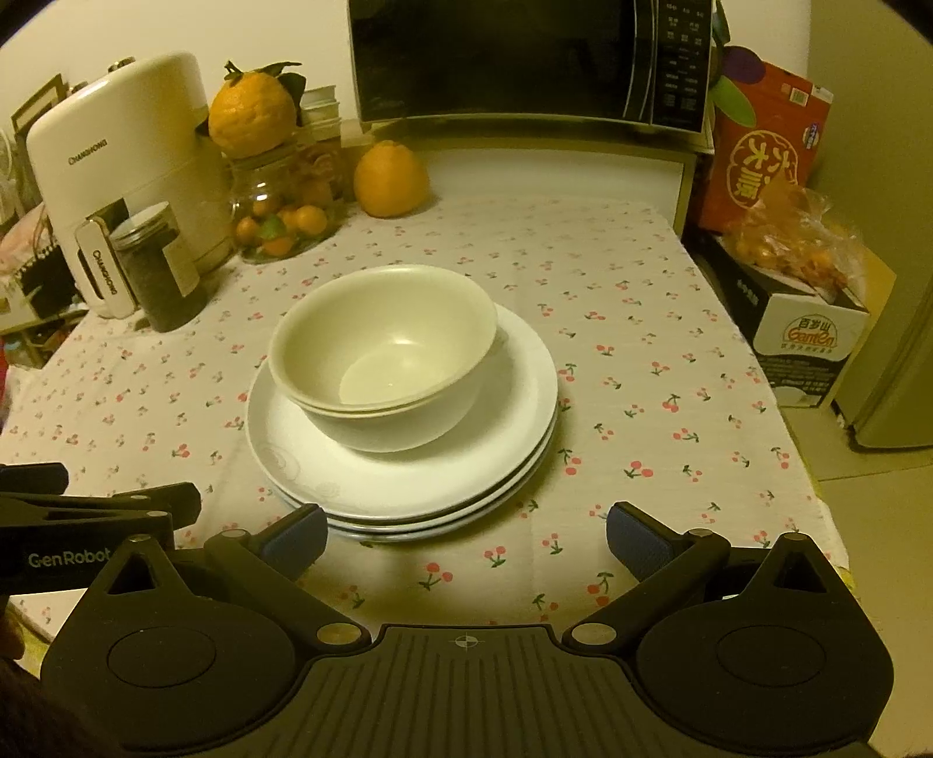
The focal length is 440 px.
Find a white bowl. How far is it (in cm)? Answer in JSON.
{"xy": [377, 340], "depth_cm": 25.6}
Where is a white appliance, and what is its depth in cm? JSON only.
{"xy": [140, 125], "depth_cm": 28.2}
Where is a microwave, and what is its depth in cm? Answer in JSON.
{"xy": [633, 62], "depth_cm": 36.9}
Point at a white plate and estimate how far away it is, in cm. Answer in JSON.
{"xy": [423, 483], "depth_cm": 21.4}
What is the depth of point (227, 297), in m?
0.396
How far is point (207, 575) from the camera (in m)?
0.073
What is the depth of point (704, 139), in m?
0.470
